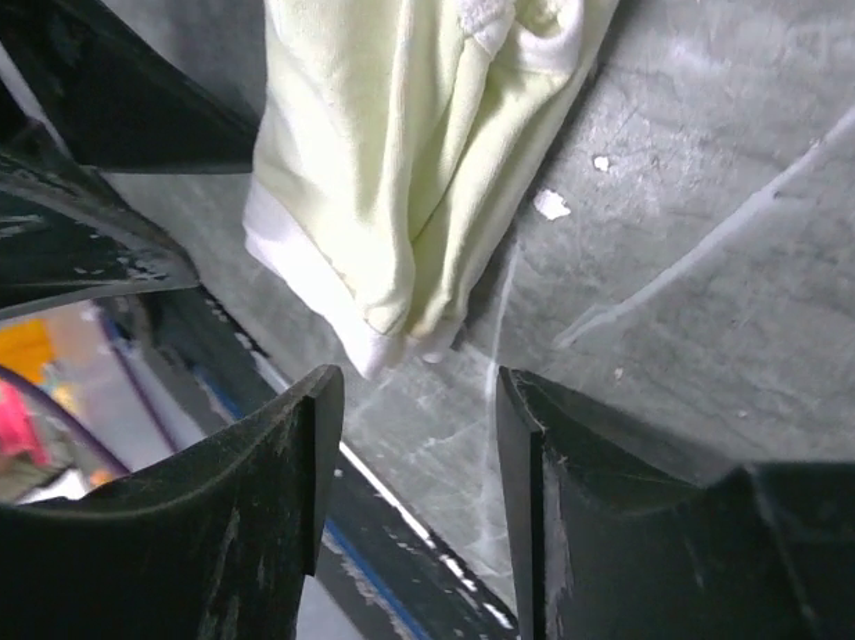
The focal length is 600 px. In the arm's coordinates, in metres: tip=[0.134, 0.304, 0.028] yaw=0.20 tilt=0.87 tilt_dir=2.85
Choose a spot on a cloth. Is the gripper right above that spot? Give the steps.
Cloth: pixel (427, 65)
Going straight down, the gripper lands at: (472, 352)
Error right in the image ≈ 0.004 m
Error up in the image ≈ 0.074 m
Image right, in the arm's axes = (cos(yaw), sin(yaw)) = (cos(0.20), sin(0.20)) = (0.980, 0.199)
Image up, in the arm's axes = (-sin(yaw), cos(yaw)) = (-0.199, 0.980)
Move = error right × image right + error up × image up = 0.004 × (0.980, 0.199) + 0.074 × (-0.199, 0.980) = (-0.011, 0.073) m
Target = tip + move = (0.134, 0.304) + (-0.011, 0.073) = (0.123, 0.377) m
Distance to move = √((-0.011)² + 0.073²) = 0.074 m
Lined up (within 0.02 m)? 0.074 ≥ 0.02, so no
